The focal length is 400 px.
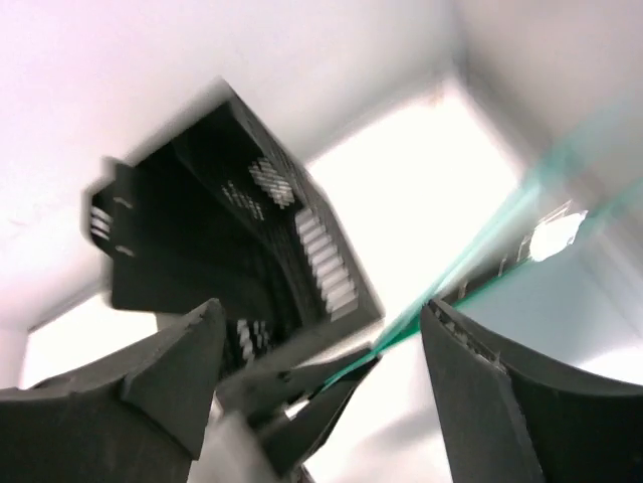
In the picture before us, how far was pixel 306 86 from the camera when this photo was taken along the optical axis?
2.271ft

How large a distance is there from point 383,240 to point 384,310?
0.392 feet

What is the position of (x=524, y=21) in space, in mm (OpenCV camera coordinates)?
(235, -263, 462)

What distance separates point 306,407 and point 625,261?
46.9cm

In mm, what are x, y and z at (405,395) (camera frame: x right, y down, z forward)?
(103, 198, 514)

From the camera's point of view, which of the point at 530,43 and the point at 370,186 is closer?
the point at 530,43

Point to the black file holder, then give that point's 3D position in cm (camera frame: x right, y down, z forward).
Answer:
(231,231), at (-14.9, -1.9, 62.2)

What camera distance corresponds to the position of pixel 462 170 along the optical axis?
642 millimetres

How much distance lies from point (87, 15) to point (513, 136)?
25.64 inches

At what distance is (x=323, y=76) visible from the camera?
0.686 meters

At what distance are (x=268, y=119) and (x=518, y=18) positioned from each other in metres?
0.425

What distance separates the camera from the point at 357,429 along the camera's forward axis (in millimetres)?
521

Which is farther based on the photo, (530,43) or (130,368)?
(530,43)

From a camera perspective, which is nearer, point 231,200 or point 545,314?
point 545,314

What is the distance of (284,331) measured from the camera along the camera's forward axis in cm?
61.4

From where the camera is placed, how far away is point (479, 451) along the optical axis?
92 millimetres

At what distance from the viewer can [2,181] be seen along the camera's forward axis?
2.266 ft

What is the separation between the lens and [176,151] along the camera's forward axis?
1.704 ft
